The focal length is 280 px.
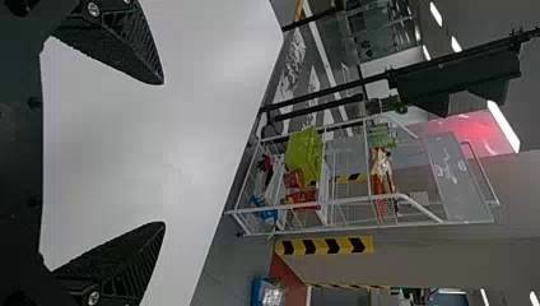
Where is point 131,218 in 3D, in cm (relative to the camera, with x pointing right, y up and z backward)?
(-17.3, -8.1, -33.3)

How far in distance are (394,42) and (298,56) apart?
6088 millimetres

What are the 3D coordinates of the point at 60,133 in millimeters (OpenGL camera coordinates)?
(-218, 19, -279)

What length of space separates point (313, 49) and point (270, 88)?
247.2 cm

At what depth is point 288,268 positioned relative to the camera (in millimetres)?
2547

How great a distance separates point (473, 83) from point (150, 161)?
2177 mm

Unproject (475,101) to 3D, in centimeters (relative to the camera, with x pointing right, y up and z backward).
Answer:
(467.6, 117.1, -635.6)

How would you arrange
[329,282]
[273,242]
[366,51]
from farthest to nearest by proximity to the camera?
[366,51], [329,282], [273,242]

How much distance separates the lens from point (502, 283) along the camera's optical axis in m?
2.08

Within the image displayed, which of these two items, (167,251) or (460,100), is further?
(460,100)

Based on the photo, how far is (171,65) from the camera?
0.44 metres

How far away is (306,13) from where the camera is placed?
16.275 ft

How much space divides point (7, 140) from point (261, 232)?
1819 mm

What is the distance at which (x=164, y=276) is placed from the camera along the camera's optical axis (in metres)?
0.36

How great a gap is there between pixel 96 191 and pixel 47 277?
0.789 ft

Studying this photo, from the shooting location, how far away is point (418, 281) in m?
2.31

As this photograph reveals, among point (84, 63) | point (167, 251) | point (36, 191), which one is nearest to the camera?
point (36, 191)

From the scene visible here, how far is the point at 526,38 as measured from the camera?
1.74 m

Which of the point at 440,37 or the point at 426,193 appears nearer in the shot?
the point at 426,193

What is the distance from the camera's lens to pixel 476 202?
1.46 meters

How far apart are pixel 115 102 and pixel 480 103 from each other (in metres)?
7.61

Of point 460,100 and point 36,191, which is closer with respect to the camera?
point 36,191

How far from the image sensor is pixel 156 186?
1.227 ft
